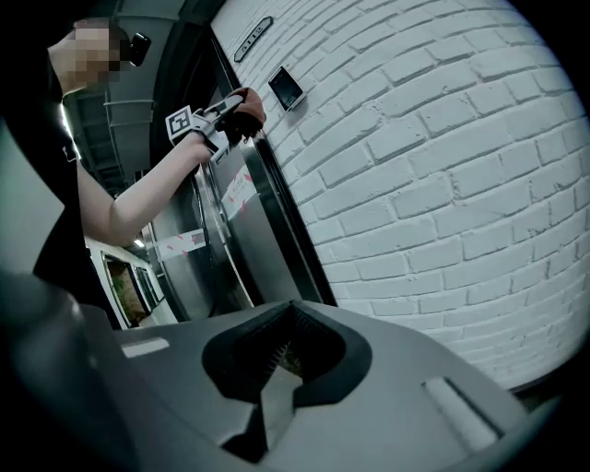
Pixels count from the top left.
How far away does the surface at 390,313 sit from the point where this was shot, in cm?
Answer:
30.0
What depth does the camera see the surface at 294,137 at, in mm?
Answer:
337
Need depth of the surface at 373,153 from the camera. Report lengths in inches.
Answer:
9.3
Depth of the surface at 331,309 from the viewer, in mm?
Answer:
90
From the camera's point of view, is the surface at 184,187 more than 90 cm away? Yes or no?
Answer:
yes
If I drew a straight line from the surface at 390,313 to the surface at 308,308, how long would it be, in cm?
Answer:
36.1
